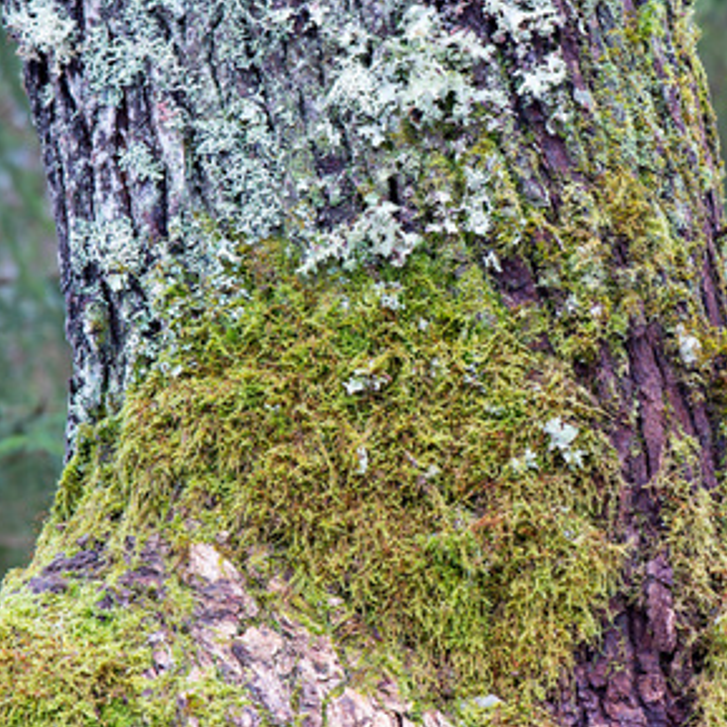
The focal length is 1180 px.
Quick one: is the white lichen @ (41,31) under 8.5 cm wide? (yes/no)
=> yes
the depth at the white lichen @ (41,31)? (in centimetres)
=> 64.0 cm
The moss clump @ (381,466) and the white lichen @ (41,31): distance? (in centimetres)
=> 30.2 cm
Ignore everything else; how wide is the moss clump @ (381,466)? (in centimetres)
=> 24.8 cm
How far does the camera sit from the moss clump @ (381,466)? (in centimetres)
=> 58.9 cm
